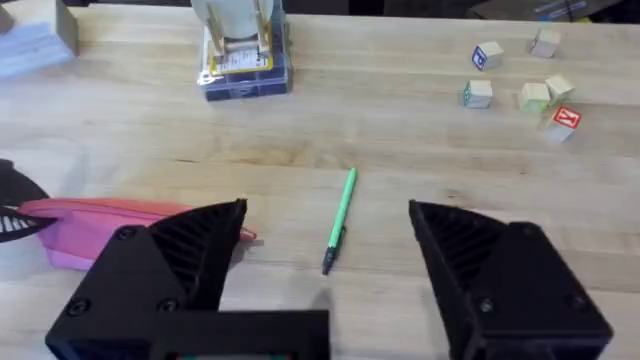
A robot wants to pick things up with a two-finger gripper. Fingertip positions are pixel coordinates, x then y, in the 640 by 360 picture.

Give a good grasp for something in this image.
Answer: [[458, 57], [514, 59]]

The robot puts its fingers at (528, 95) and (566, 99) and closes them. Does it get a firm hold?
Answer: No

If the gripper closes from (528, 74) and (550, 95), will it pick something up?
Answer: No

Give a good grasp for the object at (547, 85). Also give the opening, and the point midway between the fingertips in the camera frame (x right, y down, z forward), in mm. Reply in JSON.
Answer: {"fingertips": [[514, 110], [573, 101]], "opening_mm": 89, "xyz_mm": [318, -100, 529]}

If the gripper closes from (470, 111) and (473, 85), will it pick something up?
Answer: Yes

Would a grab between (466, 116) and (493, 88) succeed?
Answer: Yes

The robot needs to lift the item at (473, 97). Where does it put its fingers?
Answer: [[452, 94], [493, 112]]

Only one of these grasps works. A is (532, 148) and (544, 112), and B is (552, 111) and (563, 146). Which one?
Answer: B

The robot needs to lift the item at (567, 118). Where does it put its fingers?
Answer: [[537, 119], [576, 136]]

